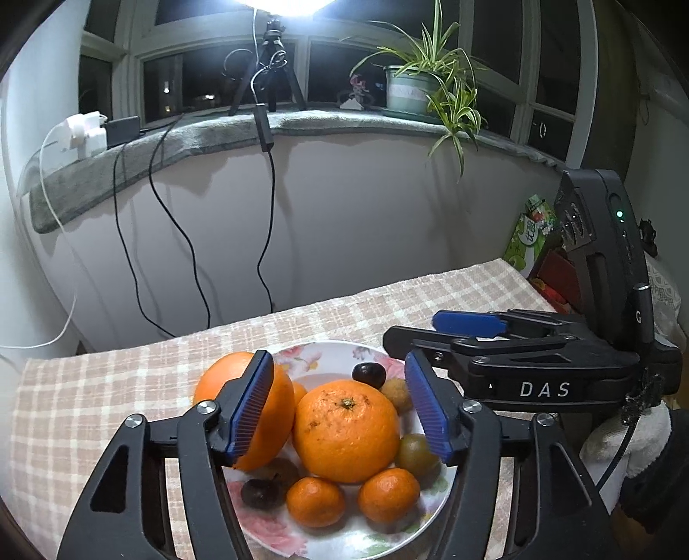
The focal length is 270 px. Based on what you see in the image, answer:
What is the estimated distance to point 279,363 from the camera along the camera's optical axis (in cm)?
20.9

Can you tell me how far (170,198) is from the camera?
0.312 m

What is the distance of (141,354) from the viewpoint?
0.223m

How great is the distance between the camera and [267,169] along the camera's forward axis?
0.352m

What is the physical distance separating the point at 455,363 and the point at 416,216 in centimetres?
46.3

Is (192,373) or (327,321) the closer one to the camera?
(192,373)

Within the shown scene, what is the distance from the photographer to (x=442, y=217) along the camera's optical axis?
0.552 metres

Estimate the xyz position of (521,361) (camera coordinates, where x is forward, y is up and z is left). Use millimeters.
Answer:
(79, -28, -69)

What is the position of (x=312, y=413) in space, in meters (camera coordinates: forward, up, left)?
(0.148, -0.078, 0.016)

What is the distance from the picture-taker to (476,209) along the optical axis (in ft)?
1.906

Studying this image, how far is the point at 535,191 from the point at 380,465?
872 mm

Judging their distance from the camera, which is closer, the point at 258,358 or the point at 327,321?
the point at 258,358

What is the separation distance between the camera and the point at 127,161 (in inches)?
9.54

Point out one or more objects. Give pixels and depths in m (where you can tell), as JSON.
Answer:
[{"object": "potted plant", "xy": [423, 85], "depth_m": 0.377}, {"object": "green packet", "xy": [529, 234], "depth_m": 0.649}, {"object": "brown longan", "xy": [395, 393], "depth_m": 0.179}, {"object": "dark plum", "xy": [368, 374], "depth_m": 0.191}, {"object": "green fruit", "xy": [417, 452], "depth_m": 0.141}, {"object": "floral white plate", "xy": [341, 538]}]

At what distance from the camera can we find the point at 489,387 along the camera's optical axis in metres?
0.085

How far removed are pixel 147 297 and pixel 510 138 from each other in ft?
7.395

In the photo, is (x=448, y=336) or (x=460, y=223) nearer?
(x=448, y=336)

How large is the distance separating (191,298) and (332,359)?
34.0 centimetres
